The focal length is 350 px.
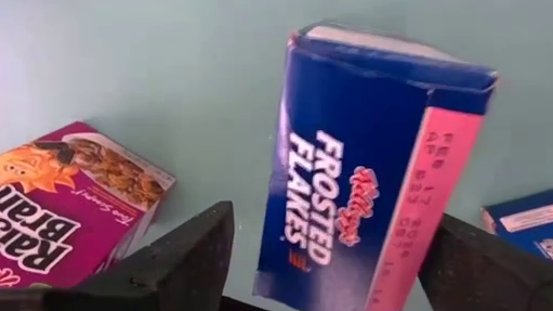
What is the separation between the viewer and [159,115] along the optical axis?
0.21 meters

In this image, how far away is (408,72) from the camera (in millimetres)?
69

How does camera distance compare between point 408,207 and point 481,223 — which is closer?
point 408,207

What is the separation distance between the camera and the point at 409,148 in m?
0.07

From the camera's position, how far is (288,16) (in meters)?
0.18

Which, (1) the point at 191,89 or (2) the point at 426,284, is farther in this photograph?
(1) the point at 191,89

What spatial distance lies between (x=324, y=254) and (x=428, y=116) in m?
0.04

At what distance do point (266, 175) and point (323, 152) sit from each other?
0.460ft

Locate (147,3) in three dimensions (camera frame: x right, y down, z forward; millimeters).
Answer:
(-68, -80, 187)

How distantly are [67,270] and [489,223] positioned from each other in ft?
0.70

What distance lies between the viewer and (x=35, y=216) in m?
0.15

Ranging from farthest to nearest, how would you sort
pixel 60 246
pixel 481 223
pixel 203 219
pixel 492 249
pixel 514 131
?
1. pixel 481 223
2. pixel 514 131
3. pixel 60 246
4. pixel 203 219
5. pixel 492 249

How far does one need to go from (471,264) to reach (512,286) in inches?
0.45

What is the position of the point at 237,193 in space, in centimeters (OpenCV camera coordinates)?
(-2.4, 2.4, 22.3)

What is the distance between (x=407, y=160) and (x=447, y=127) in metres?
0.01

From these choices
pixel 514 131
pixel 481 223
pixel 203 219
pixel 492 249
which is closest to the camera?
pixel 492 249

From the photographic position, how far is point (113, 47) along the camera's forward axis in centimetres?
19.8

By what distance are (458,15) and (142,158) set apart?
19.6 centimetres

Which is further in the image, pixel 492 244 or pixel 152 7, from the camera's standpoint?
pixel 152 7

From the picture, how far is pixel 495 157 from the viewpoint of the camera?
0.627ft

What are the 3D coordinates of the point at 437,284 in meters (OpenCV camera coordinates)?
(0.041, 0.032, 0.086)

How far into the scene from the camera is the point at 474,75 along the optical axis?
0.228 feet

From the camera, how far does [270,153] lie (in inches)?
8.24
